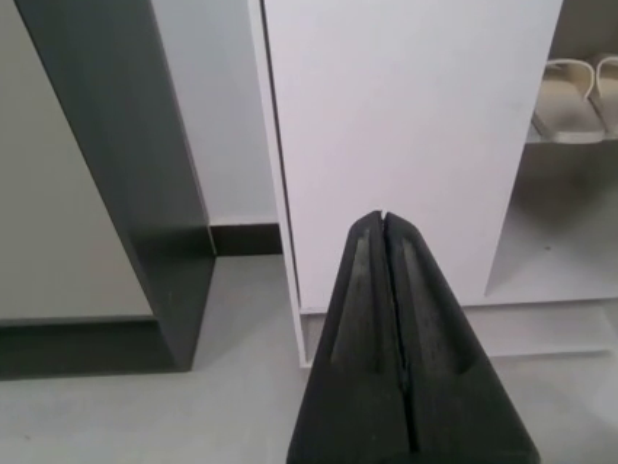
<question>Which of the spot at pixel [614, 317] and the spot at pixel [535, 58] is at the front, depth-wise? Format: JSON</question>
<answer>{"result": "spot at pixel [535, 58]"}</answer>
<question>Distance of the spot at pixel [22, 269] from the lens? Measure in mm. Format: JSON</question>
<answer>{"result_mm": 571}</answer>
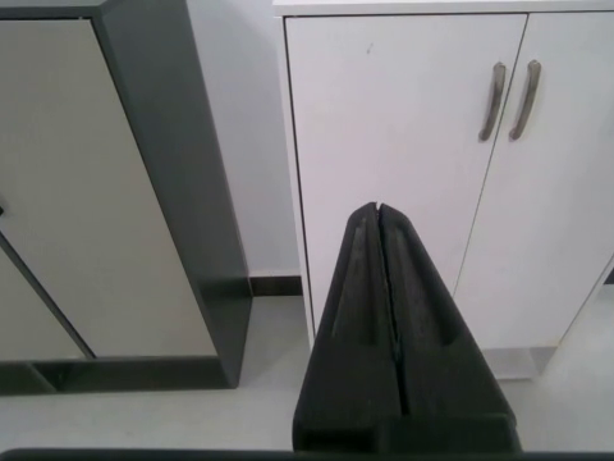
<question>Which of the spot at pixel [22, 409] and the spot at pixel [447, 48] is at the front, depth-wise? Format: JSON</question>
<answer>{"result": "spot at pixel [447, 48]"}</answer>
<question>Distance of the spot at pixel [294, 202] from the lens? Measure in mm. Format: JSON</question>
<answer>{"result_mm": 558}</answer>
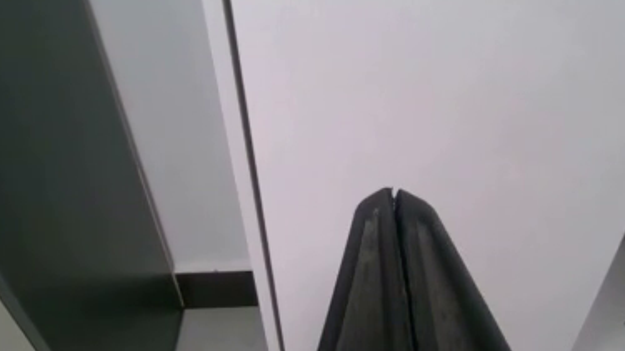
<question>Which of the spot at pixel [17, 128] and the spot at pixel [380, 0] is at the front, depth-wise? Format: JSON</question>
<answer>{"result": "spot at pixel [380, 0]"}</answer>
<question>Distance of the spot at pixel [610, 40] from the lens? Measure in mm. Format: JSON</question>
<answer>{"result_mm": 269}</answer>
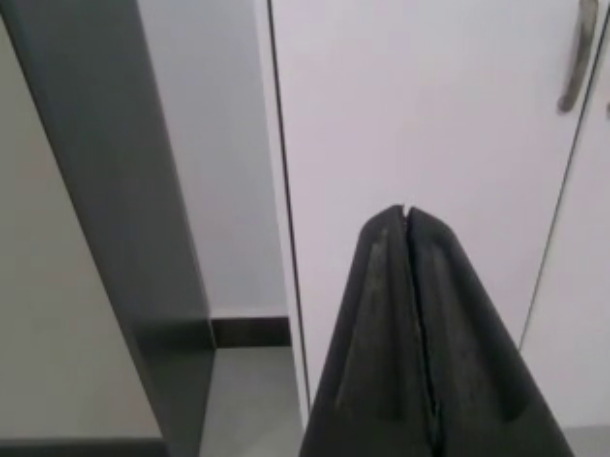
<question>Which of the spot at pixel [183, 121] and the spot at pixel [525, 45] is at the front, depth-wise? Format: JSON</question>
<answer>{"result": "spot at pixel [525, 45]"}</answer>
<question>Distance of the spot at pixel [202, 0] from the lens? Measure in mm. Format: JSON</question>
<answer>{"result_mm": 727}</answer>
